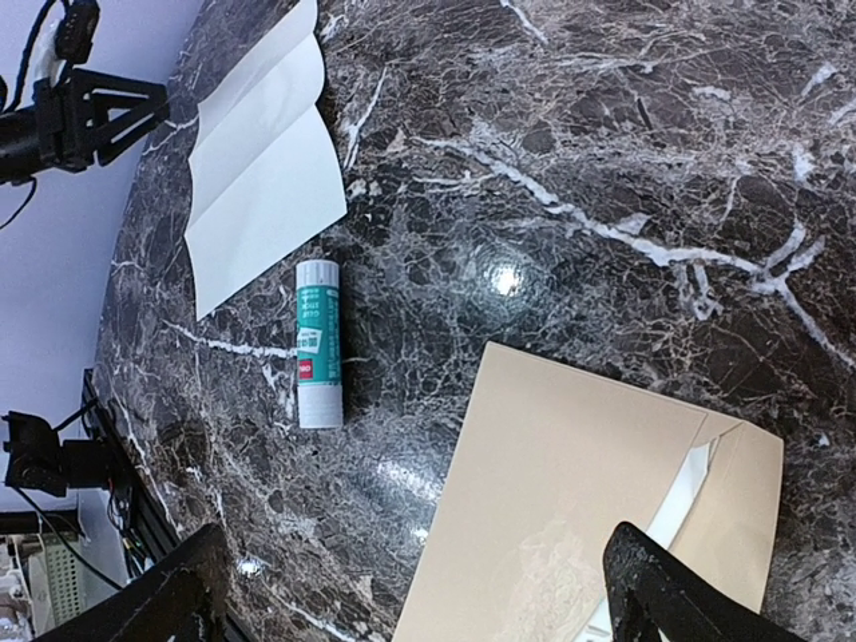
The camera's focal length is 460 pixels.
Operator: To protect a centred gripper from the envelope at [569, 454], on which side should a bumper pad go, left or right?
Robot: Right.
Operator: Would the envelope survive a crop that discards the right half of the image?
Robot: No.
